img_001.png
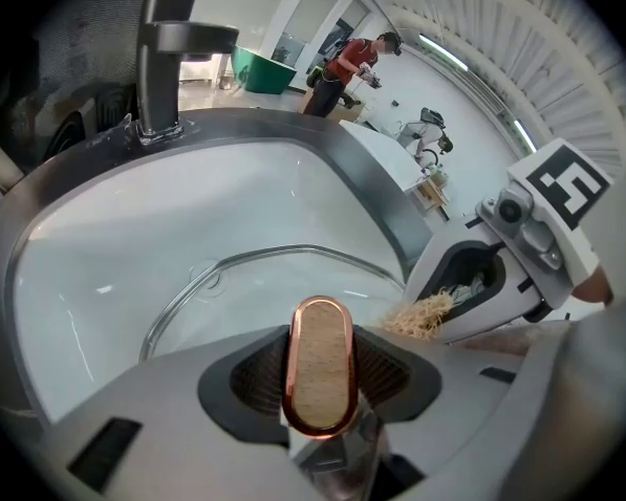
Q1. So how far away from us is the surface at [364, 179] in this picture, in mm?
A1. 268 mm.

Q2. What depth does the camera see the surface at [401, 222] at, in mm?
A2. 265 mm.

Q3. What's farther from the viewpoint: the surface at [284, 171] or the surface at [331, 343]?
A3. The surface at [284, 171].

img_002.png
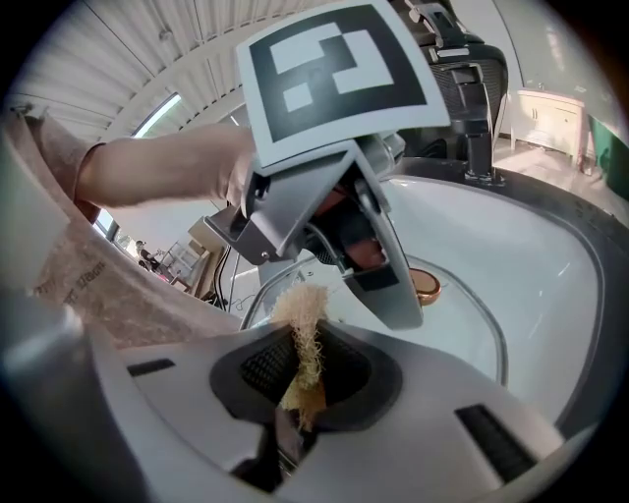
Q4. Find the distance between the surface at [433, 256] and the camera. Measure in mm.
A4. 265 mm.

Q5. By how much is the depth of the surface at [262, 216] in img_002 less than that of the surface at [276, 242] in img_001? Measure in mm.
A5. 202 mm.

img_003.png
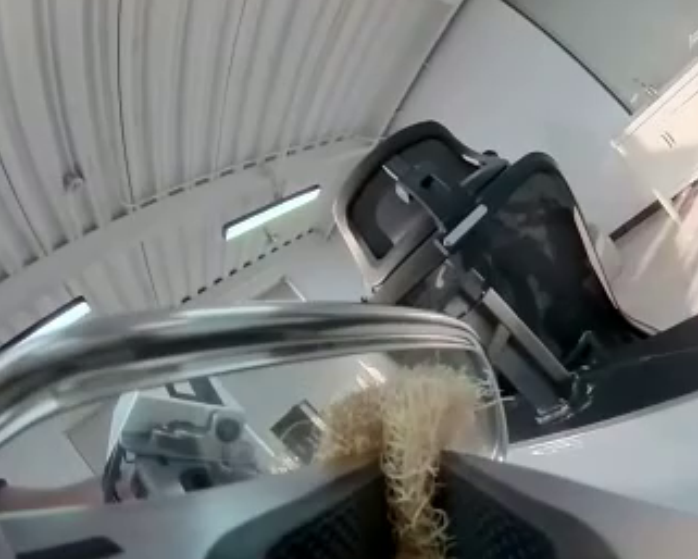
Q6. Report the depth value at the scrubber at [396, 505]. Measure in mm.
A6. 92 mm.

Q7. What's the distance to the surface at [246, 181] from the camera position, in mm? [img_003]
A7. 2924 mm.

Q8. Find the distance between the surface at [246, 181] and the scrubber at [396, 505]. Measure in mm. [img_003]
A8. 3129 mm.

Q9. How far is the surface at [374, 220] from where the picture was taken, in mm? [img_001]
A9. 244 mm.

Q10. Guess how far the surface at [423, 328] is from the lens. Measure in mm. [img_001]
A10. 83 mm.

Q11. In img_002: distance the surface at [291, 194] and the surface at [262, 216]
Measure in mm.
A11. 23 mm.

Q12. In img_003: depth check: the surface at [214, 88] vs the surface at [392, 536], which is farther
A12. The surface at [214, 88].

